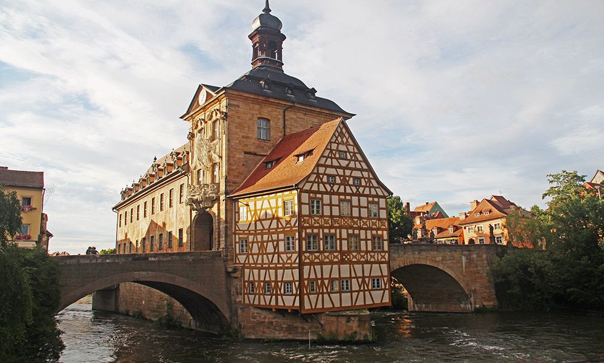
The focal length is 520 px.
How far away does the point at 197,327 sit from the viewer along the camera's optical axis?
28250 mm

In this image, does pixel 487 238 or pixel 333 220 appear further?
pixel 487 238

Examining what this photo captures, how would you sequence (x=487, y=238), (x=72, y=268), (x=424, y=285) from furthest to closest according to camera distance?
(x=487, y=238), (x=424, y=285), (x=72, y=268)

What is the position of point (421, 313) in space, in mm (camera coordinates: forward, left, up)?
(35438, -8176, -8959)

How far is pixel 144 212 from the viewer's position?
43.3 m

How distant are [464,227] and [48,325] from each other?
54302 mm

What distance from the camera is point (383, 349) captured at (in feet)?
71.9

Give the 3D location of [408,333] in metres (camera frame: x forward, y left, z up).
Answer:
(26.88, -5.48, -7.82)

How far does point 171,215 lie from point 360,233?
15.8 metres

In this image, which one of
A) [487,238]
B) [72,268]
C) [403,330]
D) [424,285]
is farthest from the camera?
[487,238]

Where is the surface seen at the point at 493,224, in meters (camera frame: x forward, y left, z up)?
(59.50, -21.89, -4.88)

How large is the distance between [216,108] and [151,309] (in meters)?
15.0

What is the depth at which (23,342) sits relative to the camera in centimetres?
1591

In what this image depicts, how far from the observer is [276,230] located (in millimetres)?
23875

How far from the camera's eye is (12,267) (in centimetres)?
1243

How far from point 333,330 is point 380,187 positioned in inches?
294

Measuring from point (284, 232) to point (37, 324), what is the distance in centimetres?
1039

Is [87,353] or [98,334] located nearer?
[87,353]

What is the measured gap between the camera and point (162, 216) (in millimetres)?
37500

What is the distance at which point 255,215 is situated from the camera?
984 inches

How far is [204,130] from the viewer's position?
29.4m

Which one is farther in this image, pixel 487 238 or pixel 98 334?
pixel 487 238

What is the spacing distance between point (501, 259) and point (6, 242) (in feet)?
97.5
